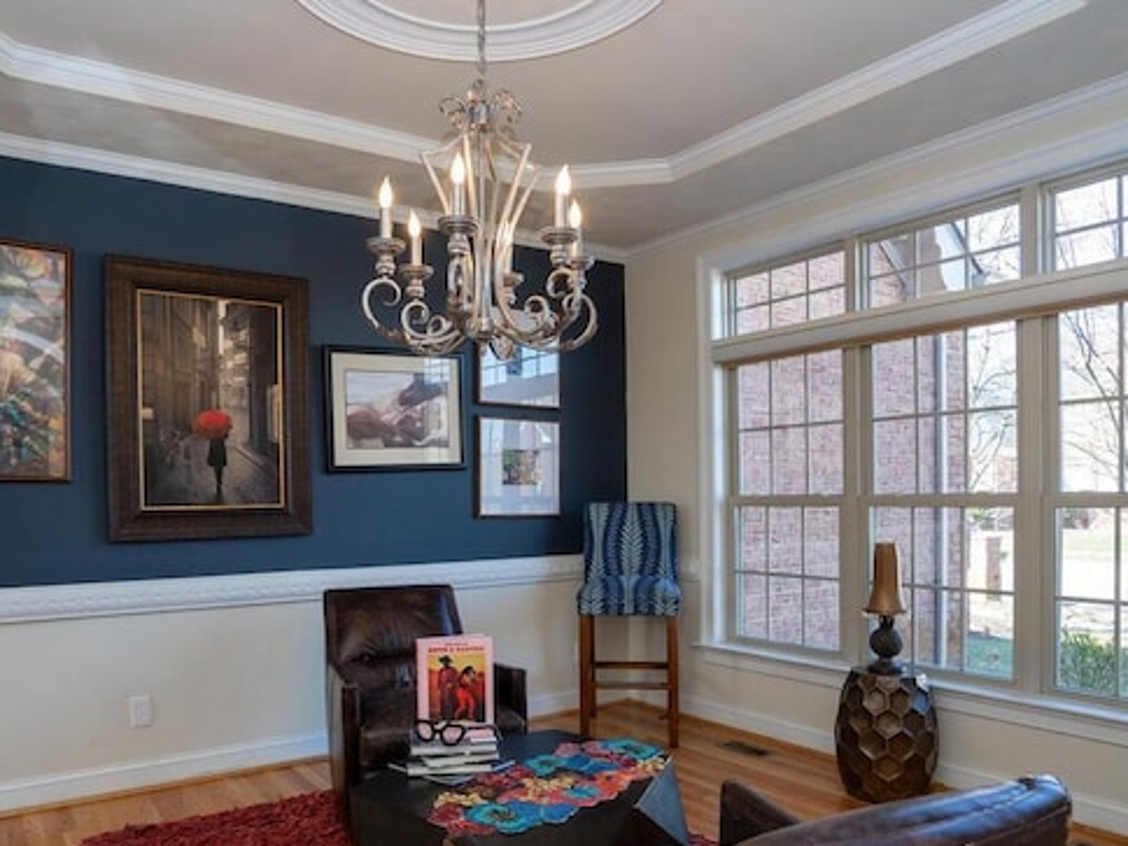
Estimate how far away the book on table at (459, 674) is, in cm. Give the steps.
Opposite edges: (456, 634), (456, 722)
Actual size: about 28.5 cm
Apparent size = 722 - 634 = 88 px
Focal length: about 880 px
Depth = focal length * actual size / apparent size = 880 * 28.5 / 88 = 285.0 cm
